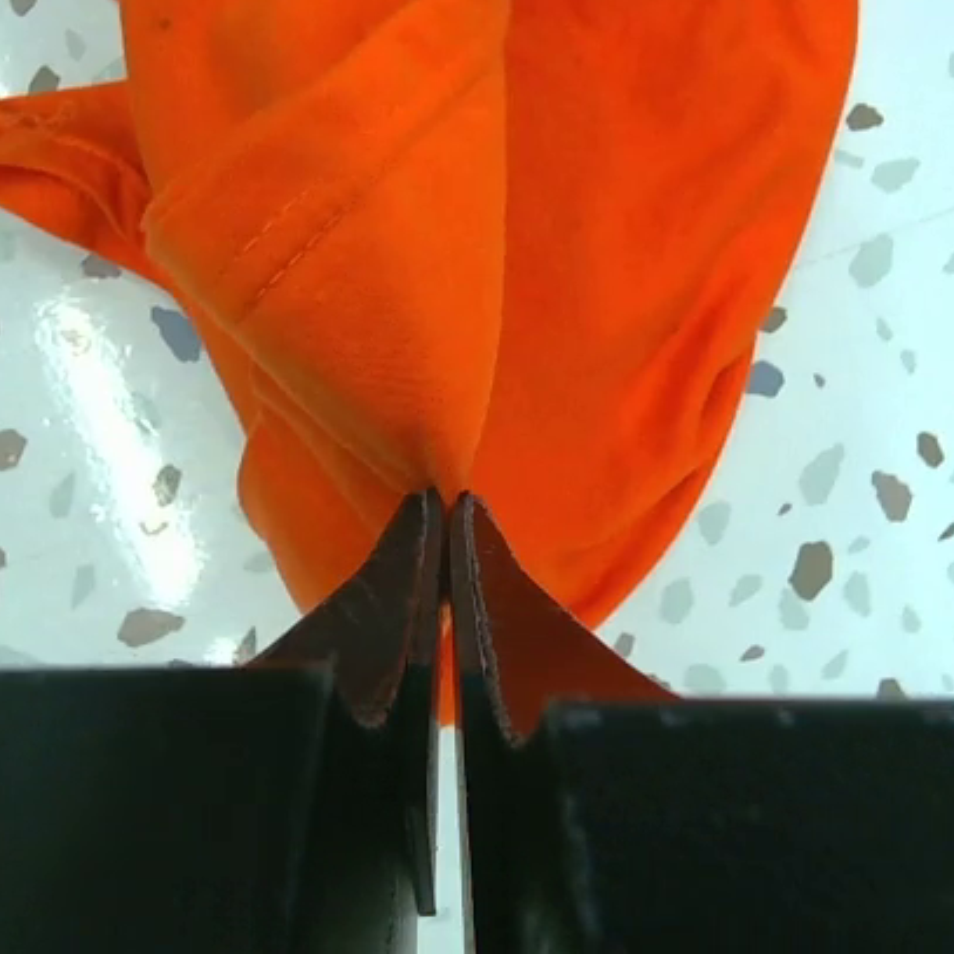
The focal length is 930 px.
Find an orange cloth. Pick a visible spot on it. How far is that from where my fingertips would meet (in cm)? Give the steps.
Where the fingertips would meet: pixel (446, 517), depth ~ 14.9 cm
Orange cloth: pixel (465, 132), depth ~ 16.4 cm
Ahead = object depth - fingertip depth = 16.4 - 14.9 = 1.5 cm
Right of the fingertips ~ 0.3 cm
Down from the fingertips ~ -6.6 cm
Straight-line distance = sqrt(ahead**2 + right**2 + down**2) = sqrt(1.5**2 + 0.3**2 + (-6.6)**2) = 6.8 cm
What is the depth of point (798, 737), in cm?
3.3
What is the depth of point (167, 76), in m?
0.21
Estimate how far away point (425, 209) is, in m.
0.16
